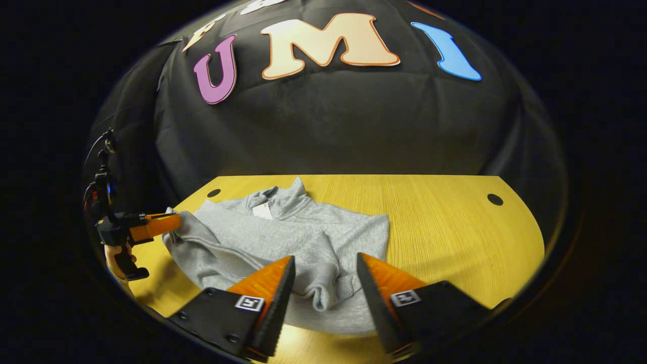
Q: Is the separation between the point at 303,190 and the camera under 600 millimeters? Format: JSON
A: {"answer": true}
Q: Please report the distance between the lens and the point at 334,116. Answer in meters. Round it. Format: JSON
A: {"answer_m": 0.38}
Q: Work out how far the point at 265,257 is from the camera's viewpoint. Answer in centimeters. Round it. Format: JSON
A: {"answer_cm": 22}
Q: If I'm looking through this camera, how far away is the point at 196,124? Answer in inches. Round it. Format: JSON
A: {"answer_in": 18}
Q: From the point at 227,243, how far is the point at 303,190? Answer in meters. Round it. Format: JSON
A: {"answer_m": 0.21}
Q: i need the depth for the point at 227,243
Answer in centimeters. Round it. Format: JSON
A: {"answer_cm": 25}
